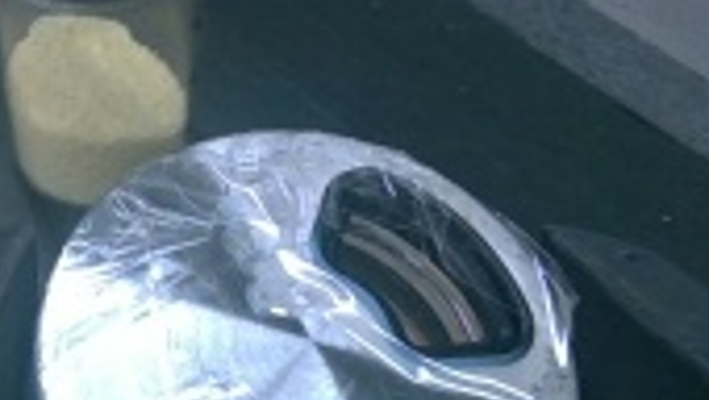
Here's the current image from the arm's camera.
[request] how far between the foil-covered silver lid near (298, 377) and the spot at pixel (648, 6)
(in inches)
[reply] 77.4 in
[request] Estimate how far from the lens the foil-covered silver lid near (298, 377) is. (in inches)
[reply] 3.4 in
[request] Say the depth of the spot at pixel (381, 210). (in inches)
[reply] 4.3 in
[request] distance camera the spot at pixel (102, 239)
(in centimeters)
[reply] 9.3 cm
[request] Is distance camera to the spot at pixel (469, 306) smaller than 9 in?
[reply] yes
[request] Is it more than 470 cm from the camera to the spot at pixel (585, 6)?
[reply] no
